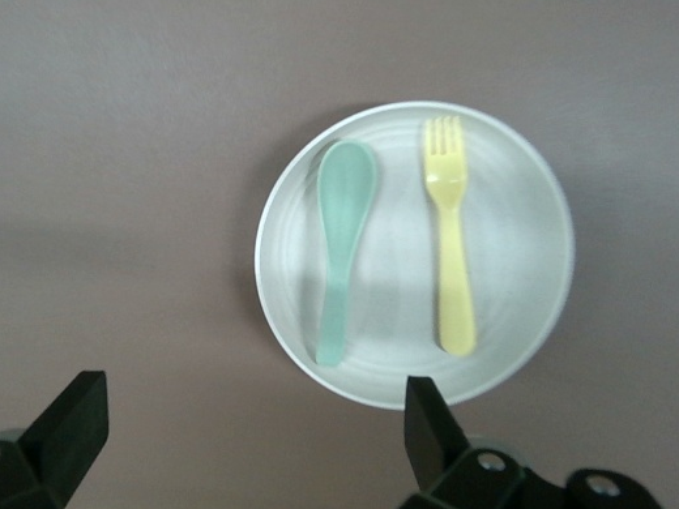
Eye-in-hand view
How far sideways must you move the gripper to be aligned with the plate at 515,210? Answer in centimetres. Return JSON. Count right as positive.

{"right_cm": 16.1}

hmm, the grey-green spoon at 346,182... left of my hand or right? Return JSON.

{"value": "right"}

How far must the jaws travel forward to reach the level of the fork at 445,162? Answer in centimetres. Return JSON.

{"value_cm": 17.1}

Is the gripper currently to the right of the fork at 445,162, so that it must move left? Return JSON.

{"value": false}

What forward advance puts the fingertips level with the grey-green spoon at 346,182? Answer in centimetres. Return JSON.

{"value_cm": 16.4}

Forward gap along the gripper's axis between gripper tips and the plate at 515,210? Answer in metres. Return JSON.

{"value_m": 0.177}

